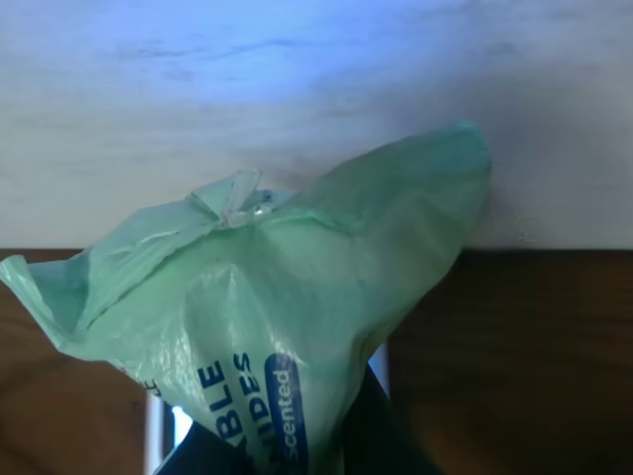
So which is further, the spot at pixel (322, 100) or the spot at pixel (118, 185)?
the spot at pixel (118, 185)

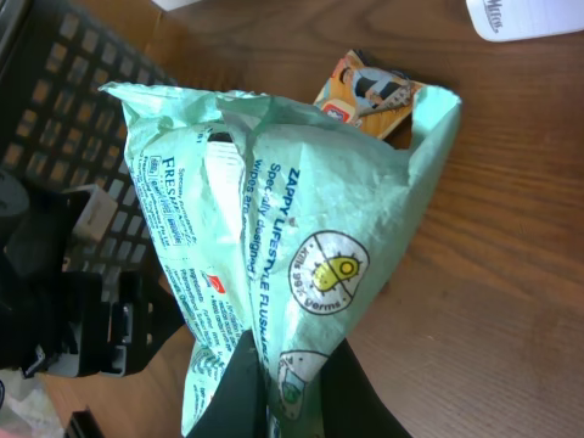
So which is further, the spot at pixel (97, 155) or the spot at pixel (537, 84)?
the spot at pixel (97, 155)

